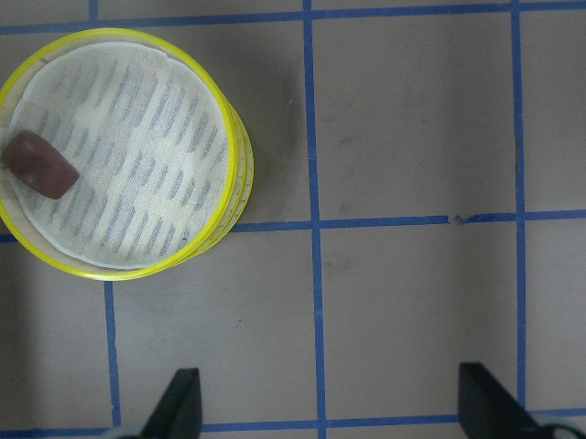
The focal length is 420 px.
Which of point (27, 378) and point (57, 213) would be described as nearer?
point (57, 213)

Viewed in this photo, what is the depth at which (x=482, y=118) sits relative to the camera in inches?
19.05

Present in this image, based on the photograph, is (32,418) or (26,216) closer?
(26,216)

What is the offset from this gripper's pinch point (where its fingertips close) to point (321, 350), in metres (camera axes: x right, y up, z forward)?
(0.017, -0.098, 0.338)

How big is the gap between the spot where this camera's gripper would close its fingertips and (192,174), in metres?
0.283

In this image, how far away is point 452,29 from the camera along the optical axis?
478 mm

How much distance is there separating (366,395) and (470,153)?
30.8 cm

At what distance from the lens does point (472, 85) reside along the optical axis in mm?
482

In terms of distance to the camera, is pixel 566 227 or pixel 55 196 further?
pixel 566 227

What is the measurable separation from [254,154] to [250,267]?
0.131 meters

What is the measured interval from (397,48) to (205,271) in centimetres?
33.8

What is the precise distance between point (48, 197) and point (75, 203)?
1.02 inches

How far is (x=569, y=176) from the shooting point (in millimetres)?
487

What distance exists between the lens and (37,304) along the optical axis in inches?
19.45

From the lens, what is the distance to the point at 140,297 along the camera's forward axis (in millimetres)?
494

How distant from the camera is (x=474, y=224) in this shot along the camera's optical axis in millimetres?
490

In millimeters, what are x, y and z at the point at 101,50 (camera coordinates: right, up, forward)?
(-176, 149, 377)

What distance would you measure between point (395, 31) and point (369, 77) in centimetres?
5.9

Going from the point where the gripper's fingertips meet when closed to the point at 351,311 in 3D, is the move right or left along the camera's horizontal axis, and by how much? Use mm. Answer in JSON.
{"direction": "right", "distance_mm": 51}

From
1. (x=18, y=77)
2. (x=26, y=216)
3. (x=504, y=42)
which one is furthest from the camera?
(x=504, y=42)

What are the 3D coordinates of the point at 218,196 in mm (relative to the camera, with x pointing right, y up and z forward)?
(-76, 19, 399)

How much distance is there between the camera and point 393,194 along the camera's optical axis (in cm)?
48.8

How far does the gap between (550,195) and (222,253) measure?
1.265ft

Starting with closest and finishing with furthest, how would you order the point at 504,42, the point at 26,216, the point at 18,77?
the point at 18,77 < the point at 26,216 < the point at 504,42

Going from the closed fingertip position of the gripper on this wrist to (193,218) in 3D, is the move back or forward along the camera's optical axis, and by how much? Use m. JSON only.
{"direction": "forward", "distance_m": 0.242}

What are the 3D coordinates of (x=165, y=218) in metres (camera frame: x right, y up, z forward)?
(-0.127, -0.001, 0.403)

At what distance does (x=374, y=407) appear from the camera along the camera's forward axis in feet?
1.644
